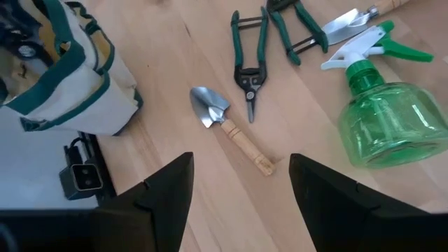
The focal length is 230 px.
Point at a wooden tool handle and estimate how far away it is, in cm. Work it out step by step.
Location: (234, 132)
Edges: (224, 122), (271, 172)
Apparent size = sqrt((271 - 224)^2 + (172 - 122)^2) = 69 px
Real size: about 9.2 cm
Distance from the camera = focal length * real size / apparent size = 230 * 9.2 / 69 = 30.7 cm
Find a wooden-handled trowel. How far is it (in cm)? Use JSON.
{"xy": [211, 105], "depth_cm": 33.4}
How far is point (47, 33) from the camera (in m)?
0.271
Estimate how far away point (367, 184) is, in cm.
26.4
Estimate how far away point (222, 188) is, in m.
0.312
